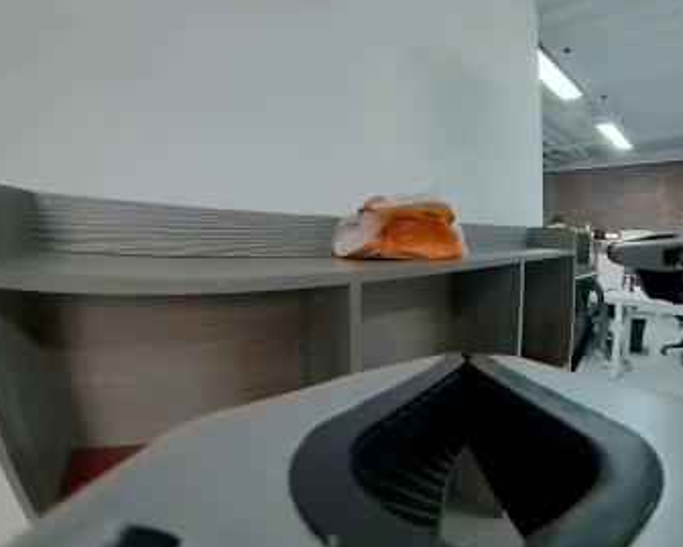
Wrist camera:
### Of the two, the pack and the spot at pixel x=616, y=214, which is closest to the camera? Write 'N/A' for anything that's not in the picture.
pack

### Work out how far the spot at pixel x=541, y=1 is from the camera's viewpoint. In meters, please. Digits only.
1.217

